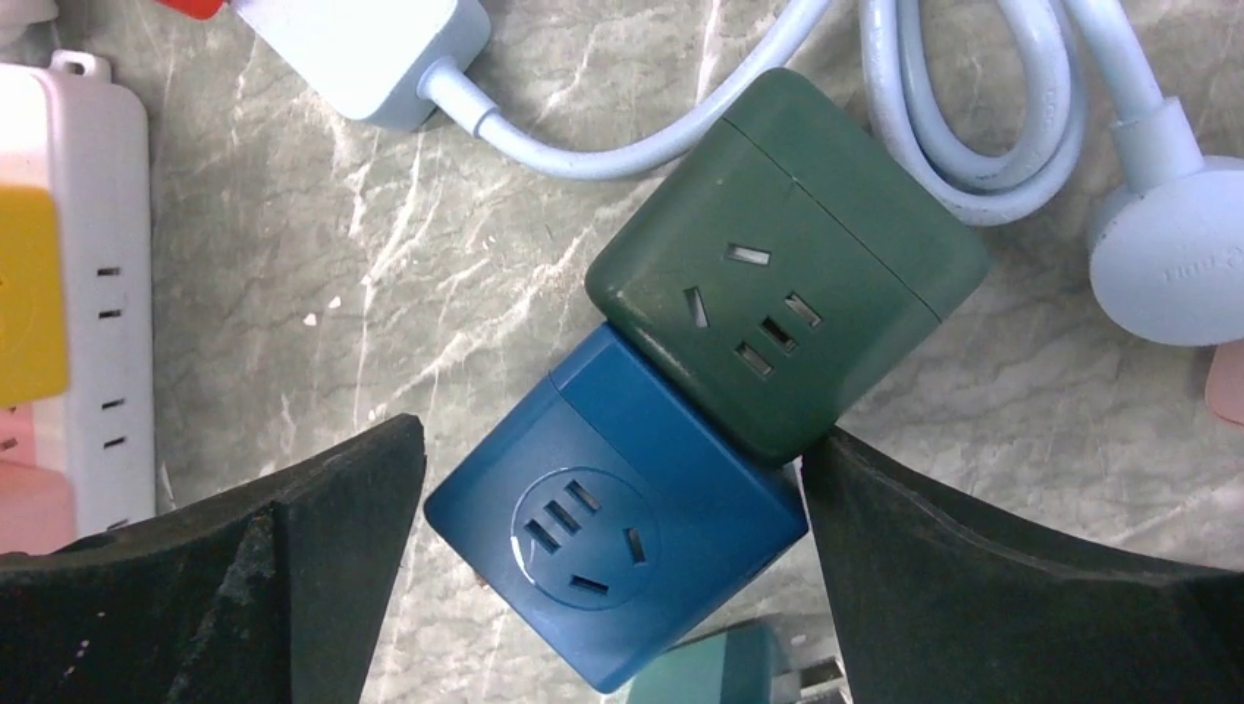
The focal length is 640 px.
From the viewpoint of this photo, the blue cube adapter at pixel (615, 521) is 0.128 meters away.
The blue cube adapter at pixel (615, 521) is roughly 0.058 meters across.
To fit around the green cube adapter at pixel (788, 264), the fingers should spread 0.057 meters.
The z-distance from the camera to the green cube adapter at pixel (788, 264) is 0.117 meters.
